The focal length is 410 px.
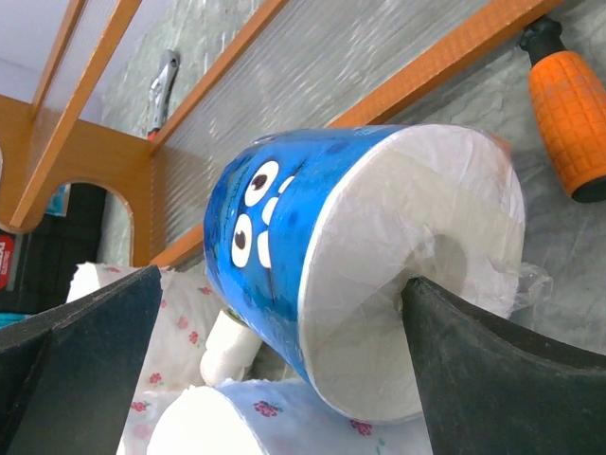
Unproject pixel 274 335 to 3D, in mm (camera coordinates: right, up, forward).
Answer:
(-10, -38, 145)

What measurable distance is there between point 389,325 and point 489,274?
0.135ft

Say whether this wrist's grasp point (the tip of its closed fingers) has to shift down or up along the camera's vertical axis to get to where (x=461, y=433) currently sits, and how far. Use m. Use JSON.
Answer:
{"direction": "down", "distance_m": 0.029}

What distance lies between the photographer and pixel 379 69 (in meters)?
0.279

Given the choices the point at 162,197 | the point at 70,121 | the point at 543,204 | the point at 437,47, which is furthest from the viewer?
the point at 162,197

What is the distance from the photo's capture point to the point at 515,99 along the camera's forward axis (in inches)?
8.15

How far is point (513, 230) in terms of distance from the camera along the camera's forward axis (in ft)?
0.481

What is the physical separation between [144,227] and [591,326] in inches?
17.22

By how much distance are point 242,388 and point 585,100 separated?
0.179 m

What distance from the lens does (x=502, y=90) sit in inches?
8.38

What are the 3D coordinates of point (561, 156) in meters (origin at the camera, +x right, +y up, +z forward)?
(0.104, 0.028, 0.166)

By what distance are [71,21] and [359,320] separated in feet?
1.169

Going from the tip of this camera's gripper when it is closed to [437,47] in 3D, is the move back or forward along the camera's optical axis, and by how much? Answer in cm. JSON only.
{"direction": "forward", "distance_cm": 6.9}

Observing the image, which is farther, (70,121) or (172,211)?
(172,211)

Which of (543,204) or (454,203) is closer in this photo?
(454,203)

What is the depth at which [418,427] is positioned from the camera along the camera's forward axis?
7.21 inches

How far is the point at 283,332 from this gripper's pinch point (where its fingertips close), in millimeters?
22

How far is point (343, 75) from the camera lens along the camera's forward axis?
1.002ft

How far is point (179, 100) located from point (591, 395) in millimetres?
562

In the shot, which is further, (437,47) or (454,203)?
(437,47)

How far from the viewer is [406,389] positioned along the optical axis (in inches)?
5.85

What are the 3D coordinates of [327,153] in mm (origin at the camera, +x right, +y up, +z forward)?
(8, 25, 139)

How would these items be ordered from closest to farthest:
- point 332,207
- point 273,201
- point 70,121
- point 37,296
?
1. point 332,207
2. point 273,201
3. point 70,121
4. point 37,296

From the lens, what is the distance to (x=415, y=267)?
13.4cm

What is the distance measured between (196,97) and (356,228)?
388 millimetres

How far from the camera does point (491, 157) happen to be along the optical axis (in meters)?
0.137

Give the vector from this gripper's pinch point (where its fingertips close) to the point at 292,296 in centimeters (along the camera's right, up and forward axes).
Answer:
(0.6, -0.3, -2.3)
